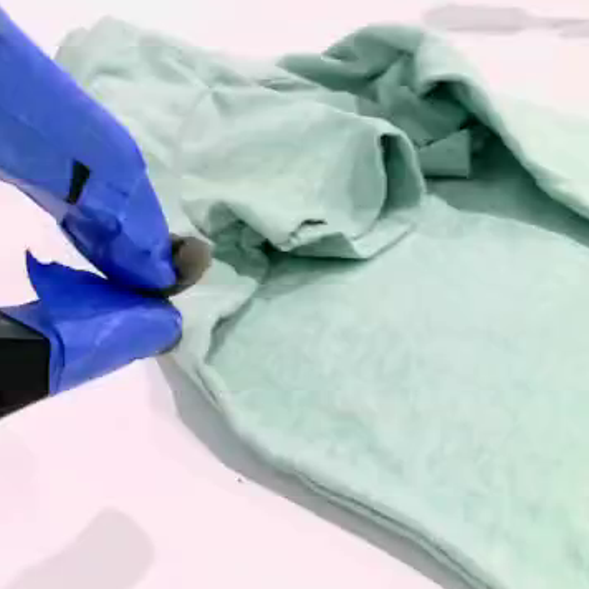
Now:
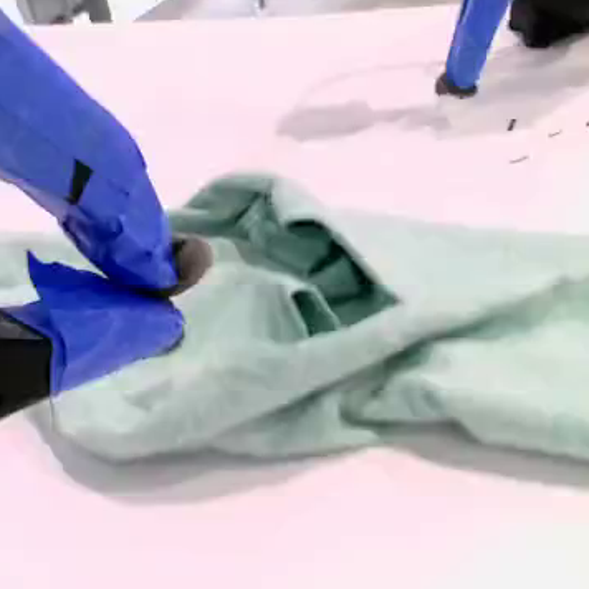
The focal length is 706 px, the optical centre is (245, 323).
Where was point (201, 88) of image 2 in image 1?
out of view
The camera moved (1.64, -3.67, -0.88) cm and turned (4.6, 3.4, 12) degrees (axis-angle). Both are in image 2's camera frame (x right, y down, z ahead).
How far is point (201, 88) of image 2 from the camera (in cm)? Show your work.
Match in image 1: out of view, so can't triangulate
Depth by eye ≈ 50.4 cm
